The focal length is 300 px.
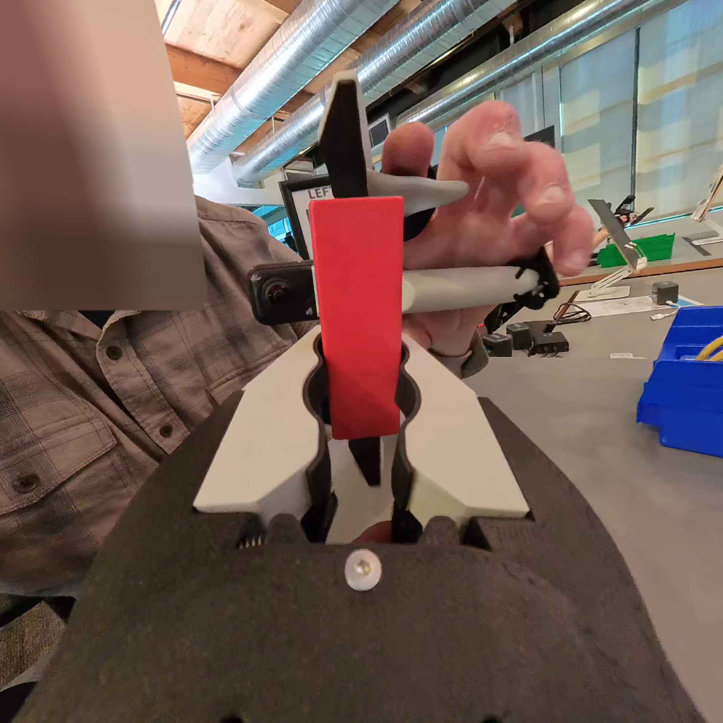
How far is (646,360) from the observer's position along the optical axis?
1.660ft

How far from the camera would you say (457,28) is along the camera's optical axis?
8.380ft

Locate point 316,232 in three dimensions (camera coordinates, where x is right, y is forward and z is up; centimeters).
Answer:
(-1.4, 9.6, 4.1)

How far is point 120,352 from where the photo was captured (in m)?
0.281

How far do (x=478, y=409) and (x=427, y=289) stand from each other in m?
0.092

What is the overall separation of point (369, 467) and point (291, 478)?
3.03 inches

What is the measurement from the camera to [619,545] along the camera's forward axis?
0.234 metres

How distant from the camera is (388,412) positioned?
0.411 ft

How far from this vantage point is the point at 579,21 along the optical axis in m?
2.946

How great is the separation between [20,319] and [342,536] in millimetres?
328

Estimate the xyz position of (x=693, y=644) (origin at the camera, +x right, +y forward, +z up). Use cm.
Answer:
(19.0, 17.3, -16.2)

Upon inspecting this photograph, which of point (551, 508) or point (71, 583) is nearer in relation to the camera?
point (551, 508)

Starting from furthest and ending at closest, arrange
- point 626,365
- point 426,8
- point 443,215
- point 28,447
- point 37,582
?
point 426,8
point 626,365
point 37,582
point 28,447
point 443,215

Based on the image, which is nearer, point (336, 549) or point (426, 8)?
point (336, 549)

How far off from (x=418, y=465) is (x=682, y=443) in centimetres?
39.1

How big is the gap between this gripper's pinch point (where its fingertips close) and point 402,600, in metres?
0.118

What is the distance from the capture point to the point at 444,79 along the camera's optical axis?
4.066m

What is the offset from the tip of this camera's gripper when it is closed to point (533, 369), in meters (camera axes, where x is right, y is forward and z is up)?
(0.321, 0.416, -0.030)

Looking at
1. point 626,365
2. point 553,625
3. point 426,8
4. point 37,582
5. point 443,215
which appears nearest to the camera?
point 553,625

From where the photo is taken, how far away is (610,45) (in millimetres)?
3365

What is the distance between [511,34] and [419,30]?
1.640 m

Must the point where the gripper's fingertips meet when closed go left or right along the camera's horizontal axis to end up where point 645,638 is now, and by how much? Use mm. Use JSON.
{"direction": "right", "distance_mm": 43}

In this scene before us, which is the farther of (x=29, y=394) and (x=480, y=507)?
(x=29, y=394)

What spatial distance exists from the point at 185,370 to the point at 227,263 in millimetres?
136

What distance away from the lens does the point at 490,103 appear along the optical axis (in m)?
0.137

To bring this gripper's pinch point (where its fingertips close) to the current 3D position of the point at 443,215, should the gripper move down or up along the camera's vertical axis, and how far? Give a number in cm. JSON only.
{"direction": "up", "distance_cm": 7.3}

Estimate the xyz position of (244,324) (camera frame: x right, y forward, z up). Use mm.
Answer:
(-137, 356, 44)
